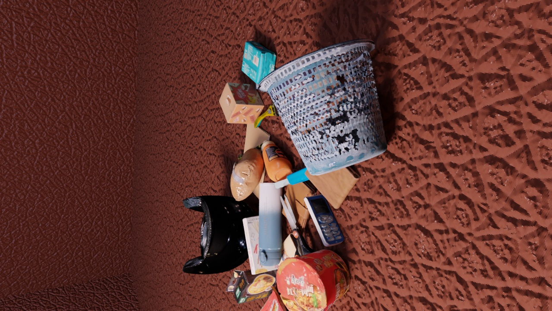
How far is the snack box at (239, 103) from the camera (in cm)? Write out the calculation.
Opposite edges: (219, 103), (263, 103)
Physical span across the line of sight ≈ 12.9 cm
Span in the image = 263 − 219 = 44 px
Focal length ≈ 400 px
Distance from the camera = focal length × physical span ÷ span in the image = 400 × 12.9 ÷ 44 = 117.3 cm
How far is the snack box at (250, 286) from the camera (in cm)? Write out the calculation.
Opposite edges: (227, 285), (274, 285)
Physical span across the line of sight ≈ 13.7 cm
Span in the image = 274 − 227 = 47 px
Distance from the camera = focal length × physical span ÷ span in the image = 400 × 13.7 ÷ 47 = 116.6 cm
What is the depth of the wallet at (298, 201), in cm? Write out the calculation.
Opposite edges: (286, 186), (305, 226)
Physical span across the line of sight ≈ 11.2 cm
Span in the image = √((305 − 286)² + (226 − 186)²) = 44 px
Distance from the camera = focal length × physical span ÷ span in the image = 400 × 11.2 ÷ 44 = 101.8 cm
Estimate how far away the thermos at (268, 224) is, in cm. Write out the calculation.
Opposite edges: (270, 182), (270, 265)
Physical span across the line of sight ≈ 22.3 cm
Span in the image = 265 − 182 = 83 px
Distance from the camera = focal length × physical span ÷ span in the image = 400 × 22.3 ÷ 83 = 107.5 cm
